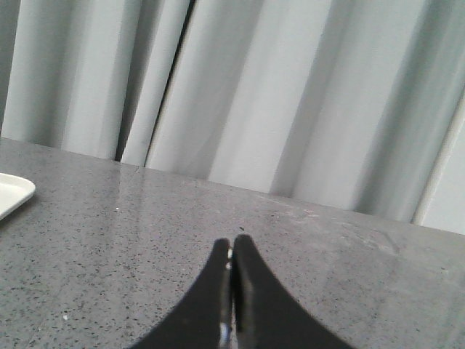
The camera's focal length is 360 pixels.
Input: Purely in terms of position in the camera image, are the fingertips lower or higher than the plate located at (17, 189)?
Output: lower
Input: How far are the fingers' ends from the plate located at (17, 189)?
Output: 38.6 cm
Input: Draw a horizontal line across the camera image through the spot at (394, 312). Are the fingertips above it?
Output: yes
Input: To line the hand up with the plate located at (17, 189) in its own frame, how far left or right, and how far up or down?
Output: left by 24.9 cm, down by 9.9 cm
